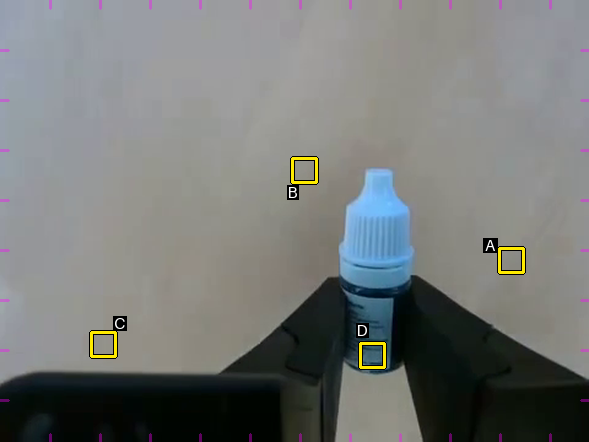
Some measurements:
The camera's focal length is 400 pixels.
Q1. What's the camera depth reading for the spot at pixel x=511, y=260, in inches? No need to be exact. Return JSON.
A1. {"estimate_in": 5}

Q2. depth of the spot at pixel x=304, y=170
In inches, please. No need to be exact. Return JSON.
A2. {"estimate_in": 5}

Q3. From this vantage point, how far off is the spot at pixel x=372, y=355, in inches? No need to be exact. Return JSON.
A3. {"estimate_in": 4}

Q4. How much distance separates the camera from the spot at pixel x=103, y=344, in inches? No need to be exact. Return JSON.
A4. {"estimate_in": 5}

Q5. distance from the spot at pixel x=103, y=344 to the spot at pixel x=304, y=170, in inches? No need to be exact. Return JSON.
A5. {"estimate_in": 3}

